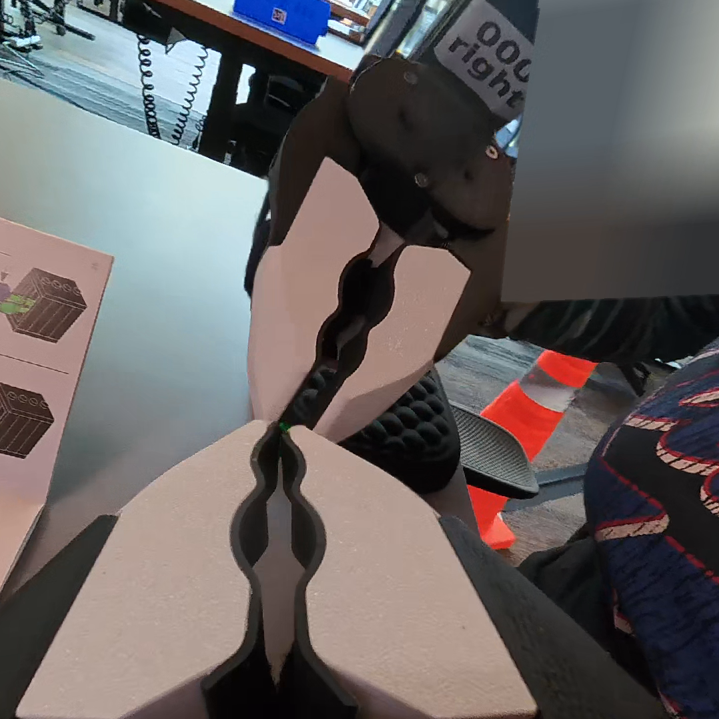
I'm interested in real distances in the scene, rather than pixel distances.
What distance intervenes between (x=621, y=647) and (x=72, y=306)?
0.252 meters

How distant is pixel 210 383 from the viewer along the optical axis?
30.0 cm

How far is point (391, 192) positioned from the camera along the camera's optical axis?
8.11 inches

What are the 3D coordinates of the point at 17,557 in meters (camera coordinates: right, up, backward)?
(-0.119, -0.068, -0.162)

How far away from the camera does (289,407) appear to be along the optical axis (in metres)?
0.155

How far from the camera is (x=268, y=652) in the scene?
176 millimetres

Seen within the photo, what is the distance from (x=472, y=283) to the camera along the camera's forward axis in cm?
20.4

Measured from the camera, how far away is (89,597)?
69 millimetres

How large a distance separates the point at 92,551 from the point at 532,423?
1.254 meters

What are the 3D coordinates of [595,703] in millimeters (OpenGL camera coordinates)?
(28, -41, -62)

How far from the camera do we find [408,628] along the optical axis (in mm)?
70

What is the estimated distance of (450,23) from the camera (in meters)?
0.212

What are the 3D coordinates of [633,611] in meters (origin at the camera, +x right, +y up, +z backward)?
(0.097, -0.092, -0.194)

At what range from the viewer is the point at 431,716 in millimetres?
58
